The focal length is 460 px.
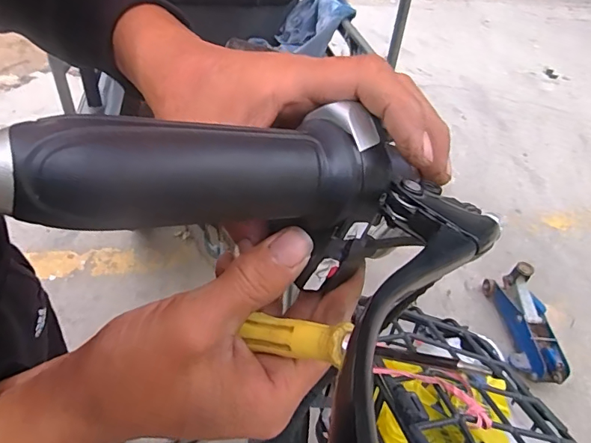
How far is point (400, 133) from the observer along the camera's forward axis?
0.182 metres

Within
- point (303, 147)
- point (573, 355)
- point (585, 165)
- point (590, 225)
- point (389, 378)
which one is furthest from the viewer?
point (585, 165)

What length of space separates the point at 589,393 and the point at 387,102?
151.4cm

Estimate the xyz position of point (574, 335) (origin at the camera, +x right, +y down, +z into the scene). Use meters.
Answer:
(0.913, 0.374, 1.493)

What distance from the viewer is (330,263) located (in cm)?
20.2

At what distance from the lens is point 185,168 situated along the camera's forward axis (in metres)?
0.146

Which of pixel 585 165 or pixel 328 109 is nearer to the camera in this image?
pixel 328 109

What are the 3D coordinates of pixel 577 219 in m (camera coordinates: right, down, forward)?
(1.168, -0.008, 1.890)

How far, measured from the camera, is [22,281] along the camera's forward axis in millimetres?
550

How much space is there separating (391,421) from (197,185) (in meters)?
0.456

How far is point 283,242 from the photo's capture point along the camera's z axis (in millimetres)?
195

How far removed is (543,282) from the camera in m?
1.670

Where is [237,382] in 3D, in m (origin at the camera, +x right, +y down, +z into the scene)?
(-0.024, 0.066, 0.186)

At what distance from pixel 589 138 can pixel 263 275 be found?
2.777m

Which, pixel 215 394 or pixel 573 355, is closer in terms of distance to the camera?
pixel 215 394

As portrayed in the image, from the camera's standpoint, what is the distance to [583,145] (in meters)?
2.355

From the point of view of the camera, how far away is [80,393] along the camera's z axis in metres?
0.179

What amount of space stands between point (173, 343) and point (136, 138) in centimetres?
8.2

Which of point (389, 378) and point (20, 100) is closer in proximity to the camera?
point (389, 378)

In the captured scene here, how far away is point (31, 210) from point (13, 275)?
499 mm

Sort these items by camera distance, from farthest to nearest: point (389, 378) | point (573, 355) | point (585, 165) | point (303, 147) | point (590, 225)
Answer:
1. point (585, 165)
2. point (590, 225)
3. point (573, 355)
4. point (389, 378)
5. point (303, 147)

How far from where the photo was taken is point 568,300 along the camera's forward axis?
1602 mm

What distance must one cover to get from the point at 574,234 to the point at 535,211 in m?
0.170
